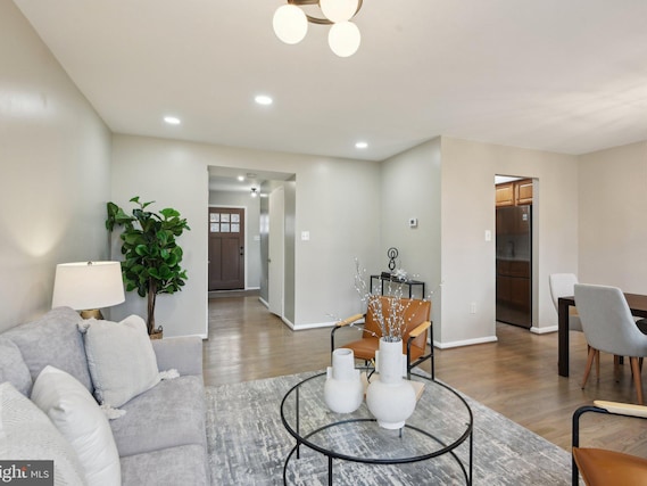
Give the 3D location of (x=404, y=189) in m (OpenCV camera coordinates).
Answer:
(1.11, -0.73, 4.66)

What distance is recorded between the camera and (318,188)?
16.1 feet

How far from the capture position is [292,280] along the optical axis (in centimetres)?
494

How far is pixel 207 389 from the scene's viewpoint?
2.91m

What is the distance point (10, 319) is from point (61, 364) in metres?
0.64

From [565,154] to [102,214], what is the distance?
5.85 m

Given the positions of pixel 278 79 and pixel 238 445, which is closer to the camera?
pixel 238 445

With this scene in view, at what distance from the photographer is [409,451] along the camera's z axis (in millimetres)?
1548

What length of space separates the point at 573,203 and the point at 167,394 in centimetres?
542

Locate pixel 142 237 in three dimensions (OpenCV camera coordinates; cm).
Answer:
(-191, -6, 374)

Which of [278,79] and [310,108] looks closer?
[278,79]

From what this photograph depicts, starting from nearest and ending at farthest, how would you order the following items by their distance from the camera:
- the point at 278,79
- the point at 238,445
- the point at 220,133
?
the point at 238,445, the point at 278,79, the point at 220,133

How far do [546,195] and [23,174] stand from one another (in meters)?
5.39

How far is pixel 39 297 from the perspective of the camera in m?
2.20

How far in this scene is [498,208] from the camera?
516 cm

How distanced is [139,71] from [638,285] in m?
5.68

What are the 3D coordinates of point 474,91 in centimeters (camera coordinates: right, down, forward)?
(125, -125, 278)

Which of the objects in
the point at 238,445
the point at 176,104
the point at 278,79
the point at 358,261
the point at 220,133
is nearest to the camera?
the point at 238,445

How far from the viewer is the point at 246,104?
3119mm

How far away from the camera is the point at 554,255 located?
4.62 meters

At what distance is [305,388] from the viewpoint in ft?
6.71

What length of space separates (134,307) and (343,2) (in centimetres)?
393

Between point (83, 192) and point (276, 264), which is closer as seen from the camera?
point (83, 192)
